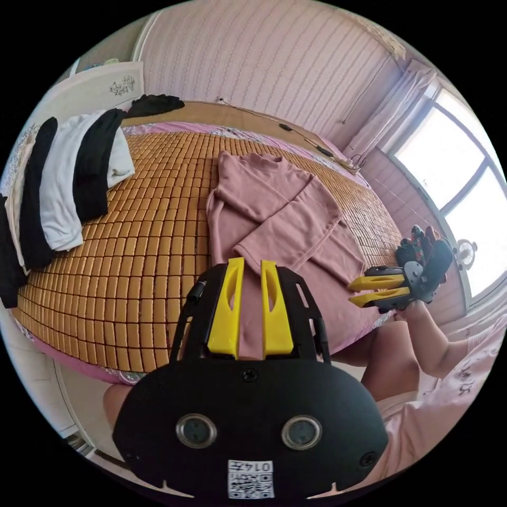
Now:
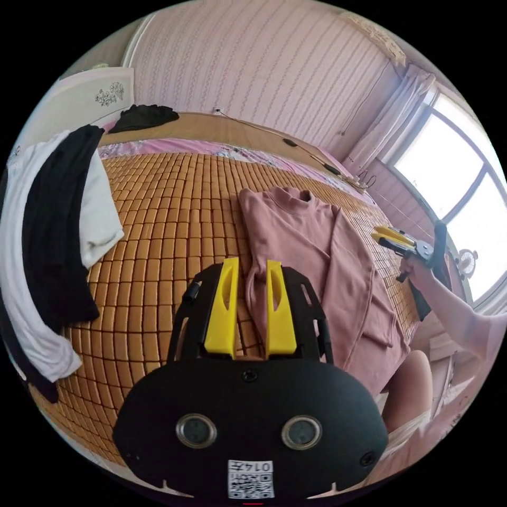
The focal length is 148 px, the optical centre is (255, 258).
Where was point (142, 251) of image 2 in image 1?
[144, 184]
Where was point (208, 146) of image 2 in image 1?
[206, 127]
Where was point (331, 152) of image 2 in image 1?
[331, 140]
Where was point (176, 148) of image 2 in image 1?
[179, 128]
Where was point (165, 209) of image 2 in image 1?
[163, 164]
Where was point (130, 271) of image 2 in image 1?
[134, 194]
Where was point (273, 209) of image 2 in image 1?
[245, 166]
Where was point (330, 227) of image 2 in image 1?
[301, 185]
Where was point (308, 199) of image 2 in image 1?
[279, 161]
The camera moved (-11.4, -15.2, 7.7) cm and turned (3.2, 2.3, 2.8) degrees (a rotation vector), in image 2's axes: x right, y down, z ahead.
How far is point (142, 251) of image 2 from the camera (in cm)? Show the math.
Match in image 1: (144, 184)
Lens distortion: too large to triangulate
Depth by eye ≈ 22.2 cm
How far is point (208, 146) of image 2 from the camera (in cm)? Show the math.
Match in image 1: (206, 127)
Lens distortion: too large to triangulate
Depth by eye ≈ 52.1 cm
